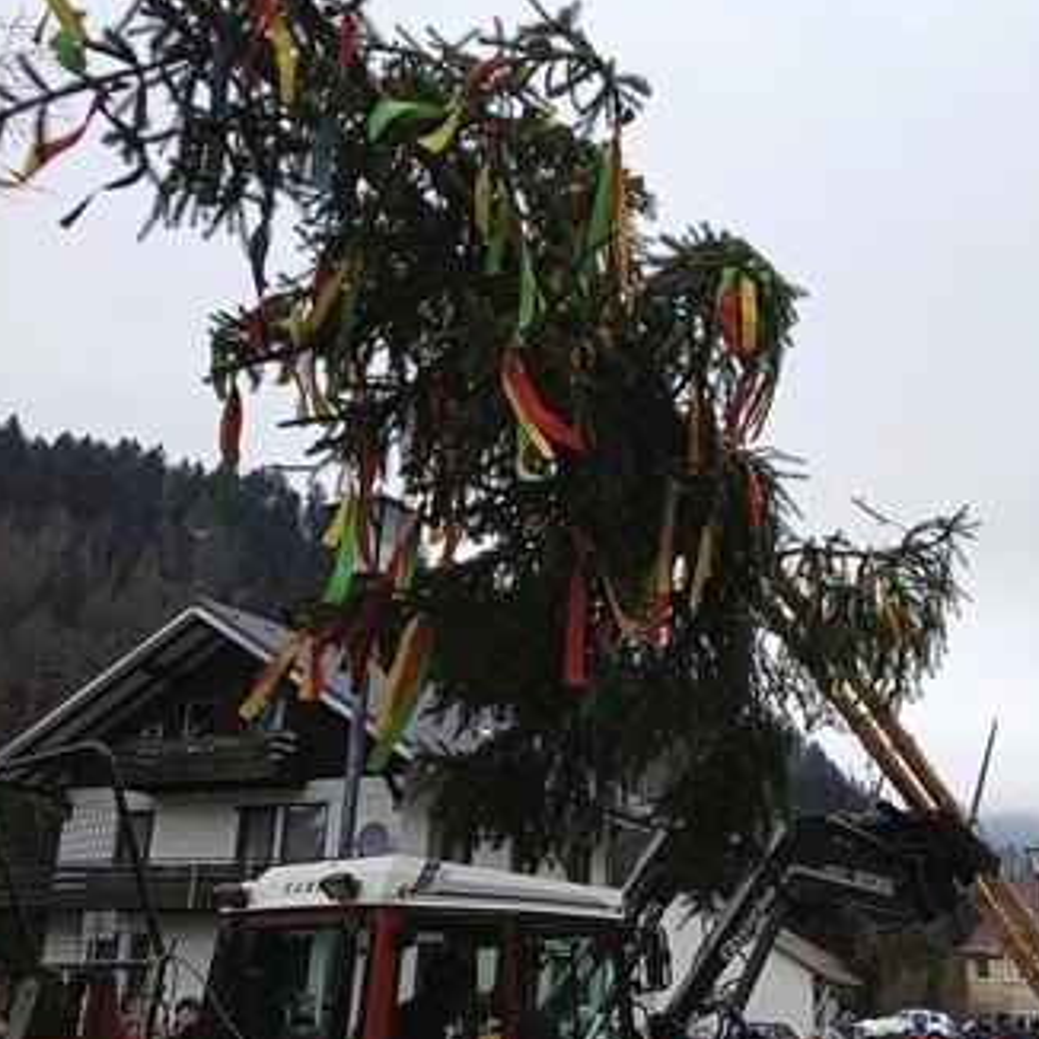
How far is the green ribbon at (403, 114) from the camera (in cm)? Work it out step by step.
Edges: (366, 132), (444, 106)
Actual span ~ 24.9 cm
Apparent span = sqrt((444 - 366)**2 + (132 - 106)**2) = 82 px
Focal length ~ 1600 px
Depth = focal length * actual span / apparent span = 1600 * 24.9 / 82 = 485.9 cm
